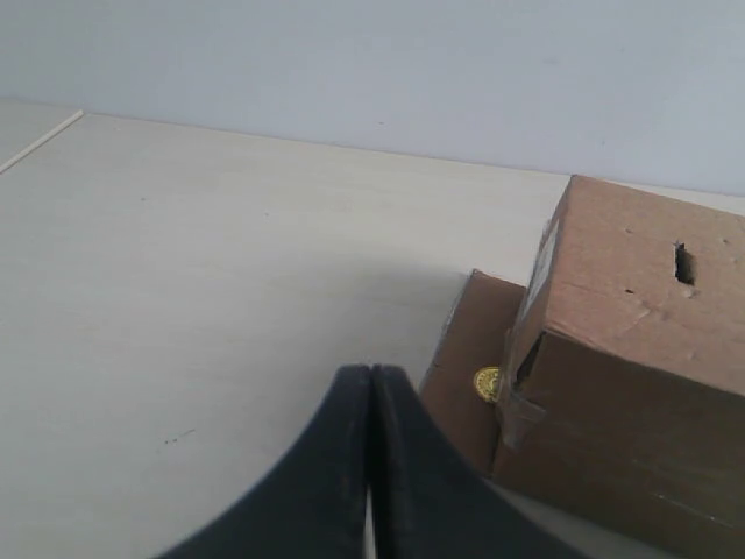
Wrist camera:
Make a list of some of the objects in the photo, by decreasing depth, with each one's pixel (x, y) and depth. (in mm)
1. brown cardboard box: [473, 338]; 414 mm
2. round gold object: [485, 380]; 378 mm
3. brown cardboard box: [621, 407]; 268 mm

